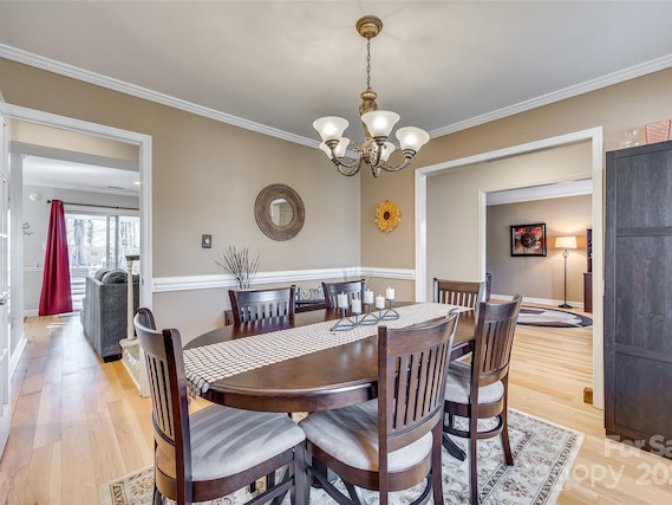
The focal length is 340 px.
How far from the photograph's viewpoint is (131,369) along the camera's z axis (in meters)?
3.33

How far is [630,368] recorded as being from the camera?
6.72 ft

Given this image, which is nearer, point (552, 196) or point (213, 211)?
point (213, 211)

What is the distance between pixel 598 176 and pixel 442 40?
160cm

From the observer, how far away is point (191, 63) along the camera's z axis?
92.3 inches

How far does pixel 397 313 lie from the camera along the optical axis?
2226mm

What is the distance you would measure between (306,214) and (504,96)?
2266 millimetres

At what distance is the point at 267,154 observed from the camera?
3.58 meters

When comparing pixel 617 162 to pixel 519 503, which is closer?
pixel 519 503

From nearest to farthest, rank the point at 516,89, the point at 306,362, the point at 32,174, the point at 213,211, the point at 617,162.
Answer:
the point at 306,362
the point at 617,162
the point at 516,89
the point at 213,211
the point at 32,174

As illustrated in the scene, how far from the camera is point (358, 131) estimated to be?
356 cm

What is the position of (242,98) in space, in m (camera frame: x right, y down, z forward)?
(-0.78, -1.29, 2.86)

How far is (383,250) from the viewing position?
4172mm

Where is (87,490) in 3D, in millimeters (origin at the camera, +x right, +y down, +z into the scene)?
(-1254, 1204, 1761)

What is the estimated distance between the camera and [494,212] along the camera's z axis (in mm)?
7892

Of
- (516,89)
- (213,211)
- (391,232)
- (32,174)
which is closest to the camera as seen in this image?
(516,89)

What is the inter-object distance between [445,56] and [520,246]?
6360 mm

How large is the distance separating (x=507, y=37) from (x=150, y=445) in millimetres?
3323

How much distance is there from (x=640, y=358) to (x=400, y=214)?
249cm

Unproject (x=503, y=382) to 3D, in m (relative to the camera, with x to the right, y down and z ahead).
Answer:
(0.92, 0.71, 1.82)

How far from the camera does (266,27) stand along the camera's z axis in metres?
1.96

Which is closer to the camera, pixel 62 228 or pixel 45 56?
pixel 45 56

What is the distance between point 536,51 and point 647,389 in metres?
2.22
